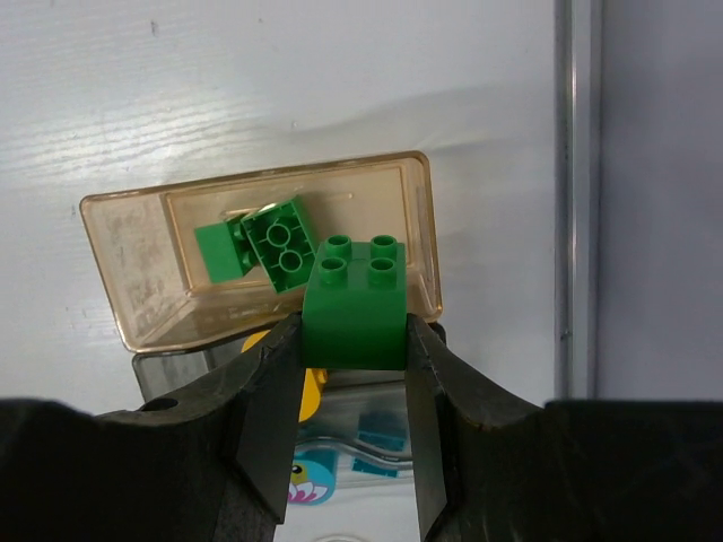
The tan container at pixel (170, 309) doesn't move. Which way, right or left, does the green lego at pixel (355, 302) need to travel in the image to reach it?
Left.
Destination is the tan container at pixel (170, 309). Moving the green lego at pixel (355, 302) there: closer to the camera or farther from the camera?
Farther.
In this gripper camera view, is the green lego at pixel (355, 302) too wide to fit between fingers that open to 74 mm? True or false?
False.
